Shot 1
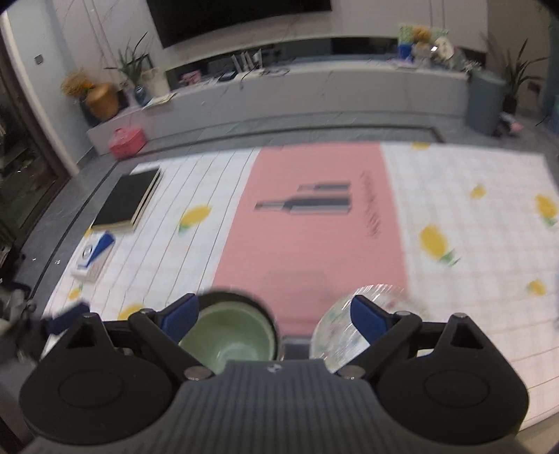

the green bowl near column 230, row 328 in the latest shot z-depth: 264 mm
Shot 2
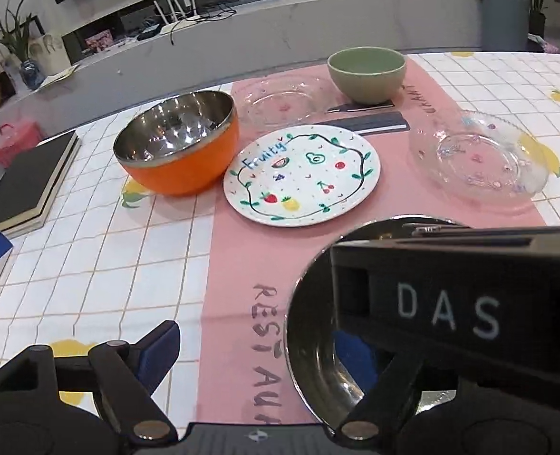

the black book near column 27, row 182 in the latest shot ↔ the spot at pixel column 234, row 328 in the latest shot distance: 400 mm
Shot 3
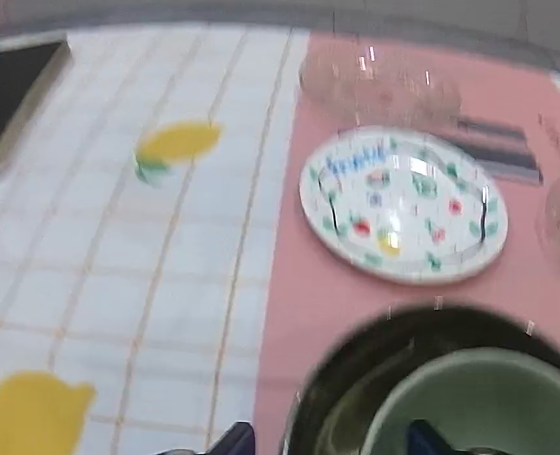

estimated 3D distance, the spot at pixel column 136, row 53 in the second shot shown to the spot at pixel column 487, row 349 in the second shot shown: 1751 mm
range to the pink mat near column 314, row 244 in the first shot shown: 402 mm
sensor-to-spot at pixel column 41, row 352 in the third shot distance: 254 mm
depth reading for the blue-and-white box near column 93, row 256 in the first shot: 448 mm
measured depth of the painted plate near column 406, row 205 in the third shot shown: 330 mm
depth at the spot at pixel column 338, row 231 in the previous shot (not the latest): 277 mm
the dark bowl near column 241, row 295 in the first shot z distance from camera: 260 mm
